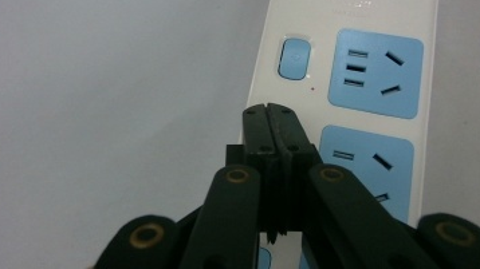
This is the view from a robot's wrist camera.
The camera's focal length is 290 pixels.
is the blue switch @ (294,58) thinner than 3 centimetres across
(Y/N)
Y.
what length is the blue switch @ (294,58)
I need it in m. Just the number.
0.018
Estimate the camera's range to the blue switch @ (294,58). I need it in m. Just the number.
0.122
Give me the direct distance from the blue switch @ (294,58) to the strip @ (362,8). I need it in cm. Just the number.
3.7
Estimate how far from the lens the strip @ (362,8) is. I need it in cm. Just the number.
12.4
